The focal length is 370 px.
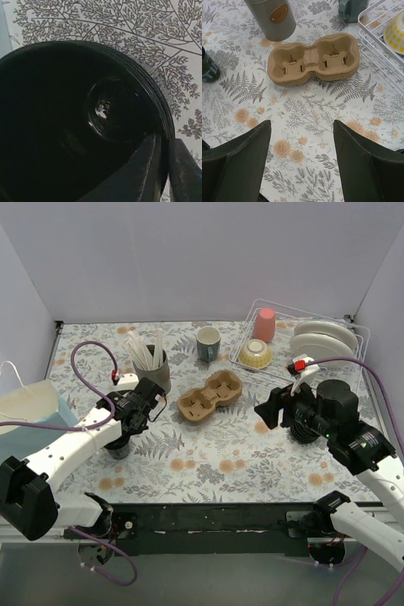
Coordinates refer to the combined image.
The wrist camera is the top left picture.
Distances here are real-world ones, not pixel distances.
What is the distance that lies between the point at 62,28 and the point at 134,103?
0.079 metres

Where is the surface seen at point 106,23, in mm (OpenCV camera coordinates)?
(4, -53, 256)

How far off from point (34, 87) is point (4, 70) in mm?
26

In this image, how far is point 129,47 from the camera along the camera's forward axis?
0.254m

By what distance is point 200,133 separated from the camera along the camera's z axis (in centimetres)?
24.9

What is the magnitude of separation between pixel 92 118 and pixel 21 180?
64 millimetres

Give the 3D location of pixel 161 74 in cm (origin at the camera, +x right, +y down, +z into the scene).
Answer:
(4.2, -1.8, 25.0)

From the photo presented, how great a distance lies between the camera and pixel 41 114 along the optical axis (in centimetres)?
20.6

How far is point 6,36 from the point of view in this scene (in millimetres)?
285

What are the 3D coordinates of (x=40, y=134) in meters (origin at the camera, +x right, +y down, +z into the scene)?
(-0.032, 0.018, 0.207)

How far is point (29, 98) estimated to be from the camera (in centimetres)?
19.4

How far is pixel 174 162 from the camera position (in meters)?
0.109

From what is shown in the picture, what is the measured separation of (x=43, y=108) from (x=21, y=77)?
30 millimetres

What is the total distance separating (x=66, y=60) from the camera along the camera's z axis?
19.1cm

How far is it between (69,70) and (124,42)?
0.219 feet

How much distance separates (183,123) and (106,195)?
0.175 meters

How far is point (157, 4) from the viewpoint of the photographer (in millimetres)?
240

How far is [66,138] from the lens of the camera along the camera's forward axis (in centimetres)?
22.0
